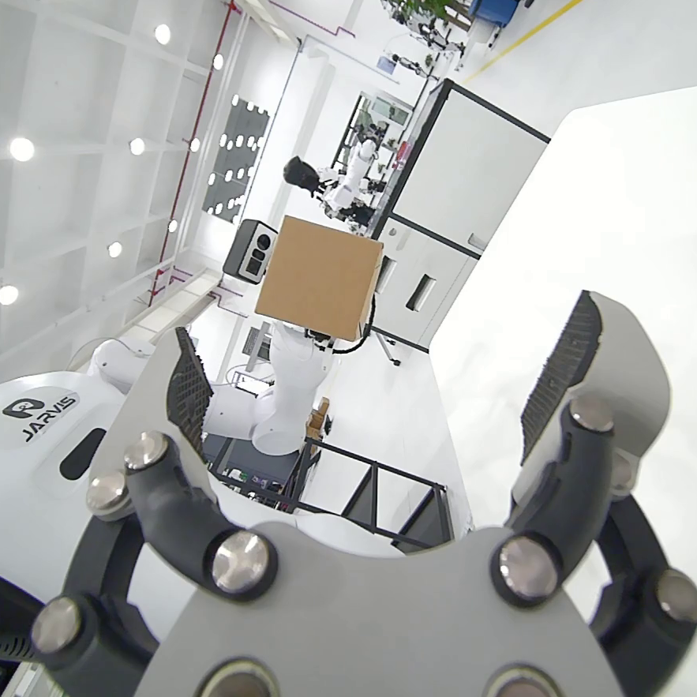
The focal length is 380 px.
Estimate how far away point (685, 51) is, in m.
1.495
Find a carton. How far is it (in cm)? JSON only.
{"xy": [317, 277], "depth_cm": 28.9}
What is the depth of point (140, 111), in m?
4.283
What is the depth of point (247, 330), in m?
6.207
